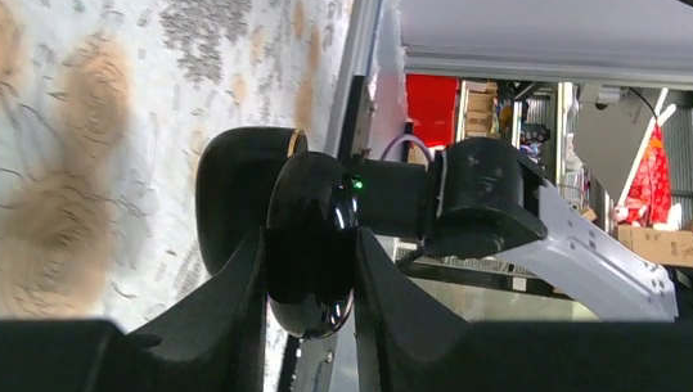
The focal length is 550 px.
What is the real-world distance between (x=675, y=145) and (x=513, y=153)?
4.634m

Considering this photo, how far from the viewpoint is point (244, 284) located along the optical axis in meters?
0.100

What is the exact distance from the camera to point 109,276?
164mm

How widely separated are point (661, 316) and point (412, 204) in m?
0.244

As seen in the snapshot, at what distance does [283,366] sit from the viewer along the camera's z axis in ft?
1.237

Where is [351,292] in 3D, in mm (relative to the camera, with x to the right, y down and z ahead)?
(1, 23, 137)

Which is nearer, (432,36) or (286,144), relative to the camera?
(286,144)

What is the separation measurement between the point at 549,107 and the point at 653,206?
1.027 metres

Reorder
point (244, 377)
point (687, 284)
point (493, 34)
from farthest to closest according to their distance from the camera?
point (493, 34) > point (687, 284) > point (244, 377)

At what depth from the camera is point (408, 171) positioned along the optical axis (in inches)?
17.31

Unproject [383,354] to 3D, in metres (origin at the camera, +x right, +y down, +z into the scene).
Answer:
(0.005, 0.023, 0.082)

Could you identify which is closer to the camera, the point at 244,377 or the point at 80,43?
the point at 244,377

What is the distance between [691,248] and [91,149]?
417.2 cm

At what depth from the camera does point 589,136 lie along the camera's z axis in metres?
1.137

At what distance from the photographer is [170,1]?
0.581 feet

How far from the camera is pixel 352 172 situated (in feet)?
1.451

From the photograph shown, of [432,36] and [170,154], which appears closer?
[170,154]

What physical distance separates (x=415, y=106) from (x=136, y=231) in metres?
0.802

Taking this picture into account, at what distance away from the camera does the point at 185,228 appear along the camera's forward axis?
8.13 inches

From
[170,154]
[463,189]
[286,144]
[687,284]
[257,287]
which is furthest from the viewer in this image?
[687,284]

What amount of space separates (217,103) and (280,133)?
0.080 meters

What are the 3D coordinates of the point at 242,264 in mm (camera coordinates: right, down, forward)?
(-21, 14, 113)

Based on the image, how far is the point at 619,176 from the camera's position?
1.074m
